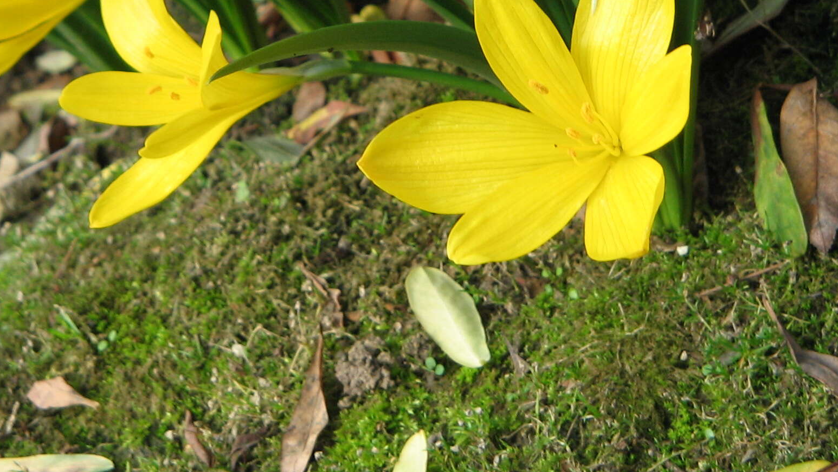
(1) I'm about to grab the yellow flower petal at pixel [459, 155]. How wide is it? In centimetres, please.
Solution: around 2.2 cm
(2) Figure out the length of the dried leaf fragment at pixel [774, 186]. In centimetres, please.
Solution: around 3.9 cm
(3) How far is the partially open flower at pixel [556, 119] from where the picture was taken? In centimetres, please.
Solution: around 26.9 cm
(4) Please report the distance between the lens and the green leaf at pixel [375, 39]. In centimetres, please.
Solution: around 27.0 cm
